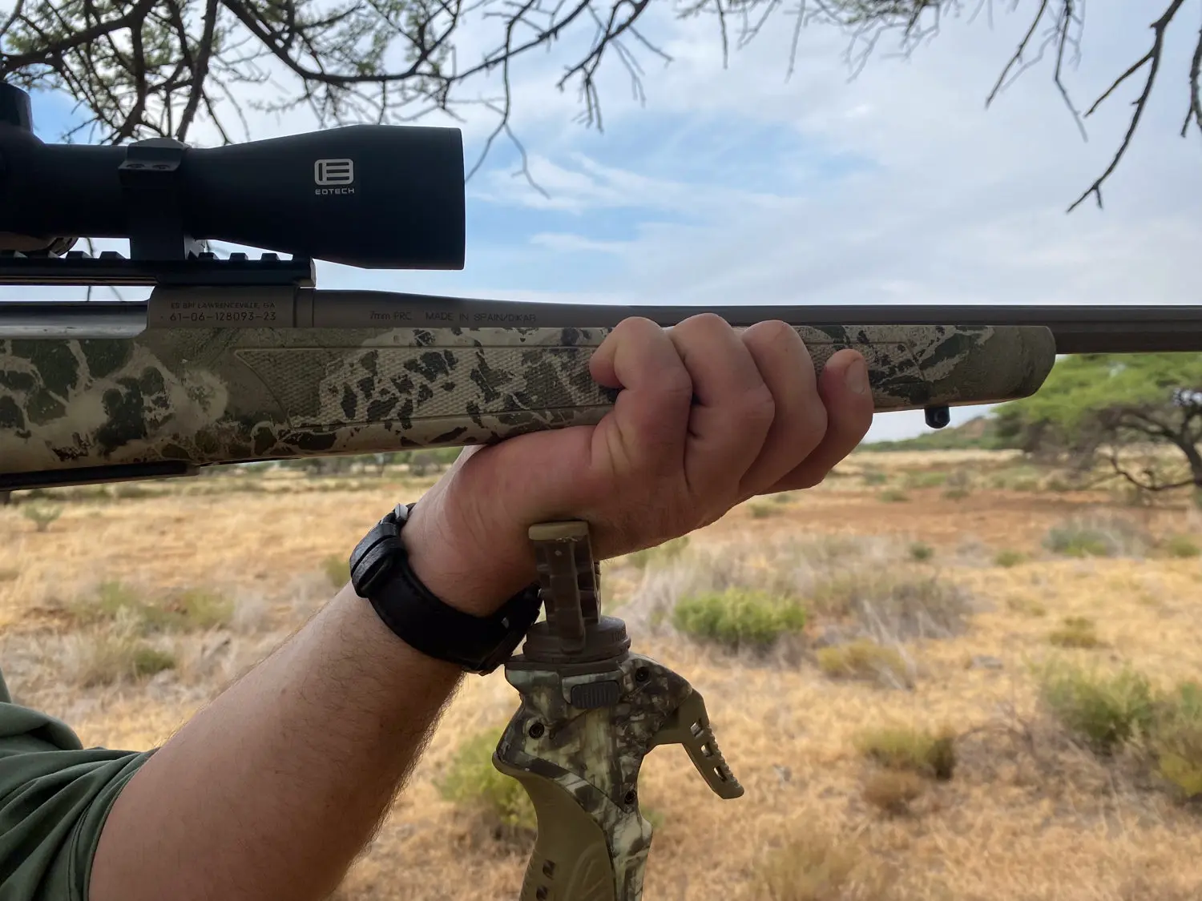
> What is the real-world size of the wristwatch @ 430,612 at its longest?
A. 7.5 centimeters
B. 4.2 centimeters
A
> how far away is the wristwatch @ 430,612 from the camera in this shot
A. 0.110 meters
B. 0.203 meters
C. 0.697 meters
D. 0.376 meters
D
